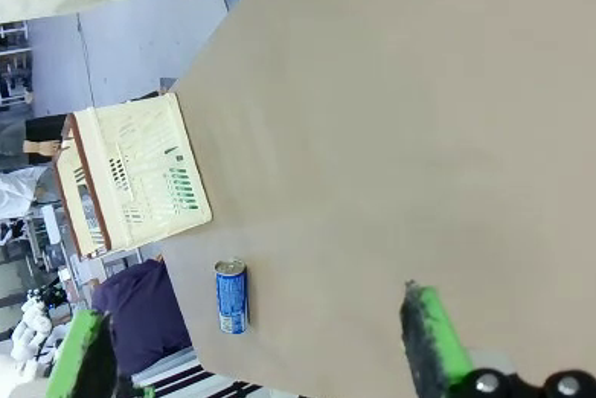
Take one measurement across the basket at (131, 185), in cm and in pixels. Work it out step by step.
Real size ≈ 25.4 cm
Opposite edges: (107, 108), (148, 242)
Size in the image = √((148 - 107)² + (242 - 108)²) = 140 px
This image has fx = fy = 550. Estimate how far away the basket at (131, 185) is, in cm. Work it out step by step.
Distance from the camera = focal length · real size / size in the image = 550 · 25.4 / 140 = 99.8 cm
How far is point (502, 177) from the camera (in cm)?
44.5
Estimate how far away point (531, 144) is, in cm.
41.2
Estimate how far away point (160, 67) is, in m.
3.720
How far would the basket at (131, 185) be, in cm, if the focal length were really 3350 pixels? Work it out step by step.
Distance from the camera = focal length · real size / size in the image = 3350 · 25.4 / 140 = 607.8 cm
